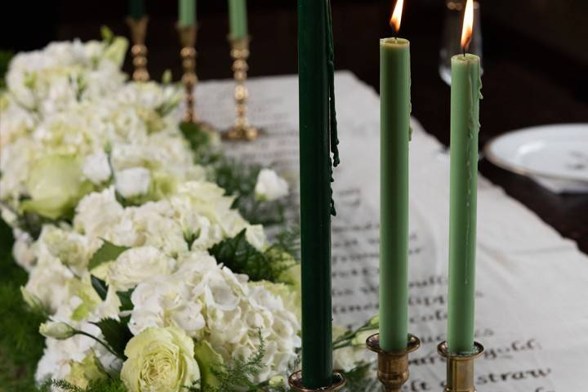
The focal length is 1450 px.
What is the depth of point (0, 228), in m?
1.679
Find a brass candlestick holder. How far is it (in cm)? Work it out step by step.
Position in the image: (241, 92)
Endpoints: (239, 38), (242, 140)
Apparent span = √((242 − 239)² + (140 − 38)²) = 102 px
Actual span ≈ 14.7 cm
Depth = focal length × actual span / apparent span = 1450 × 14.7 / 102 = 209.0 cm
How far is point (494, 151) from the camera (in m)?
1.849
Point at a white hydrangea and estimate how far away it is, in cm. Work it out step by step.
Position in the image: (218, 312)
Endpoints: (140, 284), (300, 341)
Apparent span = √((300 − 140)² + (341 − 284)²) = 170 px
Actual span ≈ 13.4 cm
Depth = focal length × actual span / apparent span = 1450 × 13.4 / 170 = 114.3 cm
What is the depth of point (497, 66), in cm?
234.0
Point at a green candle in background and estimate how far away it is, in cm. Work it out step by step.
Position in the image: (394, 193)
Endpoints: (392, 349), (394, 38)
Apparent span = √((394 − 392)² + (349 − 38)²) = 311 px
Actual span ≈ 21.6 cm
Depth = focal length × actual span / apparent span = 1450 × 21.6 / 311 = 100.7 cm
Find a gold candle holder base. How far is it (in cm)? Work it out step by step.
Position in the image: (190, 74)
Endpoints: (185, 26), (195, 123)
Apparent span = √((195 − 185)² + (123 − 26)²) = 98 px
Actual span ≈ 14.3 cm
Depth = focal length × actual span / apparent span = 1450 × 14.3 / 98 = 211.6 cm
